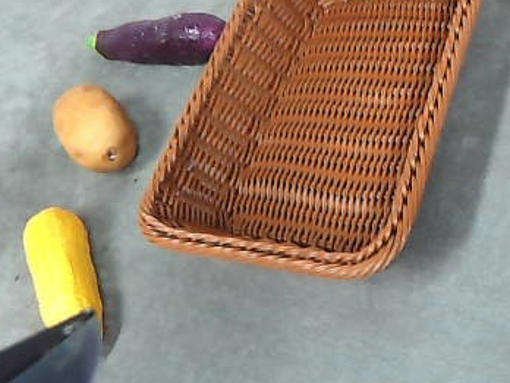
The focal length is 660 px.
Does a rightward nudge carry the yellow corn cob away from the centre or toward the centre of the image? toward the centre
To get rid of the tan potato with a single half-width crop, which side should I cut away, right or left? left
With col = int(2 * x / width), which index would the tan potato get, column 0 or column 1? column 0
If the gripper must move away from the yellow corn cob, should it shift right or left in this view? right
